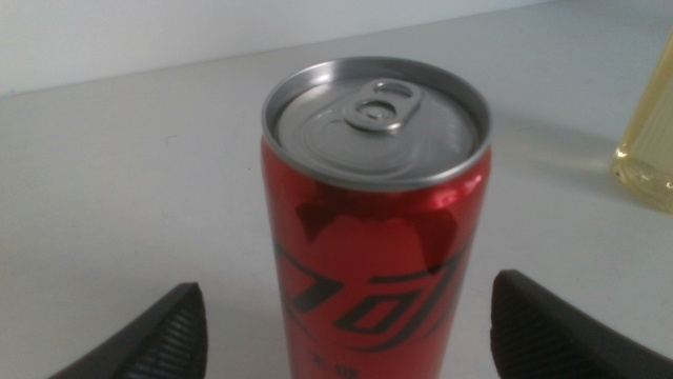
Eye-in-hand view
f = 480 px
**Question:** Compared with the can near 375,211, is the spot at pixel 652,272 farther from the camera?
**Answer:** yep

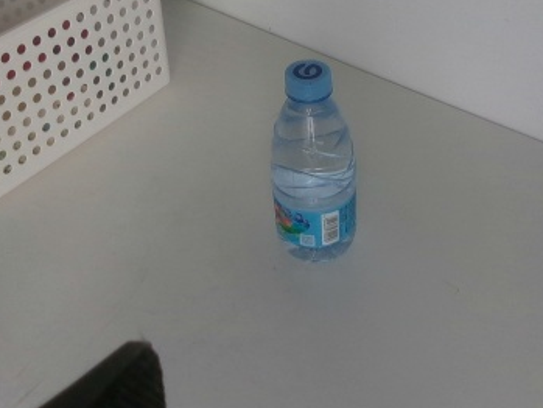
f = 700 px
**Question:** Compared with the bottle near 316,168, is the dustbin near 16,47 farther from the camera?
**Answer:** yep

